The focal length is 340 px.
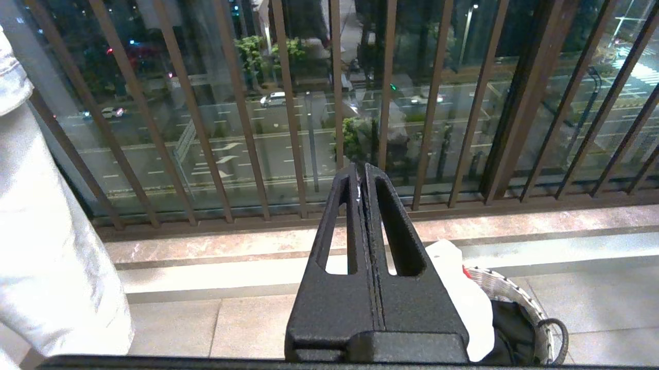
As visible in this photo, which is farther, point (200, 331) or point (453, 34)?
point (200, 331)

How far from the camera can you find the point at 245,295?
1292mm

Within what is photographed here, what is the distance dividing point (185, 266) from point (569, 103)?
1334 millimetres

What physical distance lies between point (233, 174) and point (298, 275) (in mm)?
436

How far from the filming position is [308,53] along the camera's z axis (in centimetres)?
84.8

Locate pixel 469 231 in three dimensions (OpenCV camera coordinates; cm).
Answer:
(47.4, 14.1, 113.8)

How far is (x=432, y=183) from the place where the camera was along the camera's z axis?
1.144 m

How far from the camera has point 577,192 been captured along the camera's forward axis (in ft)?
3.887

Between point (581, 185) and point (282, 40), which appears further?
point (581, 185)

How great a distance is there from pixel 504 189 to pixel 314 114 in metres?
0.694

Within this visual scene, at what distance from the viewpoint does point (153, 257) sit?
1151mm

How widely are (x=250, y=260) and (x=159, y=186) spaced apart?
0.390 m

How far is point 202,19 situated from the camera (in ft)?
2.564

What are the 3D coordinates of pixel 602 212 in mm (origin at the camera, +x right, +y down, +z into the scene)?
(950, 78, 1158)

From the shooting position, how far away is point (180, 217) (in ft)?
3.892

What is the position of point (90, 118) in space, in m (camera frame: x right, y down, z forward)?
(-0.679, -0.204, 0.942)

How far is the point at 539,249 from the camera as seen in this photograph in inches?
49.25

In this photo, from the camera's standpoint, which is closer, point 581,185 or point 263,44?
point 263,44

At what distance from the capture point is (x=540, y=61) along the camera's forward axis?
0.859m

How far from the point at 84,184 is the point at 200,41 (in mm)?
666

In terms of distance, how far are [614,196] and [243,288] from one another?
1386 mm
